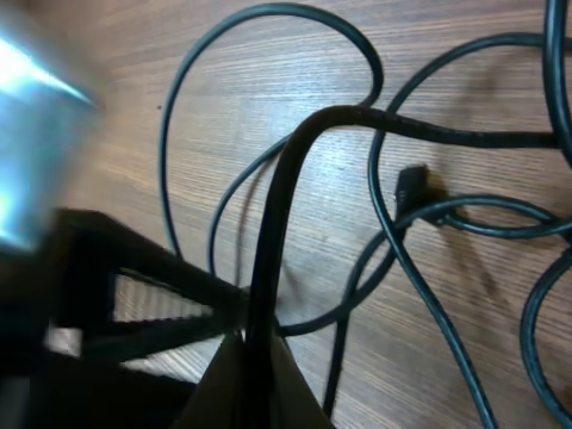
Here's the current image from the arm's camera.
What's the distance between point x=445, y=216 and point x=67, y=250? Give it in cm. -> Approximately 18.0 cm
How far is point x=128, y=236 from where the picture was taken? Give it in cm. -> Approximately 14.0 cm
Depth of point x=330, y=303 from the viewer? Give it in cm. -> Approximately 25.8 cm
Would you say point x=331, y=294 is behind point x=272, y=361, depth-wise, from the camera's view? (yes/no) -> Yes
distance from point x=331, y=294 to point x=162, y=228? Give it in cm. -> Approximately 19.4 cm
Of point x=162, y=228 and point x=67, y=250, is the latter farther from the camera? (yes/no) -> No
